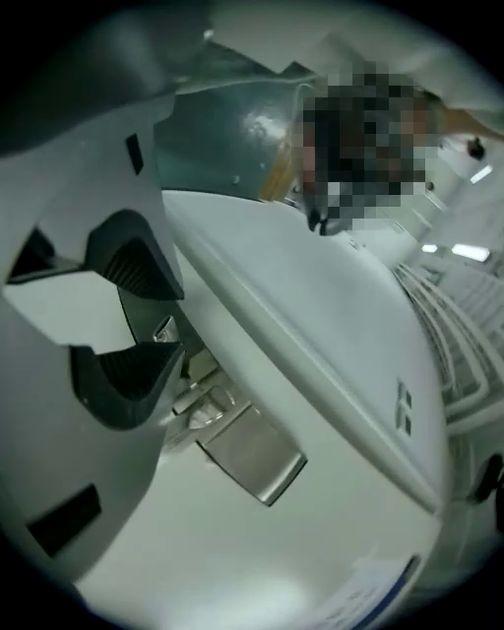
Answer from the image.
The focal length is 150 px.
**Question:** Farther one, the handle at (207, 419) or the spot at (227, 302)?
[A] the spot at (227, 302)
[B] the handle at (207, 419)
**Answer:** A

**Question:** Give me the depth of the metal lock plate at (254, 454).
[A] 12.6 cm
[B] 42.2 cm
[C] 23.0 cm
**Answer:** A

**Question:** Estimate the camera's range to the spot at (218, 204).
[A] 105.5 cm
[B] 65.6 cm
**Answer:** B

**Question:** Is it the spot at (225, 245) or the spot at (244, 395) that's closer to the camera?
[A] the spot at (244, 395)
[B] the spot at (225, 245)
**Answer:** A

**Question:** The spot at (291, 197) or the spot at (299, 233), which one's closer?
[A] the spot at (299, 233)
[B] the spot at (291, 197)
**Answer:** A

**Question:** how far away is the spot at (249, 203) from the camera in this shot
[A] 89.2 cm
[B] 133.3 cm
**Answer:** A

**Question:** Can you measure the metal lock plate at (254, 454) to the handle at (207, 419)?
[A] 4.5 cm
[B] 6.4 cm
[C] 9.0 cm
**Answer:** B

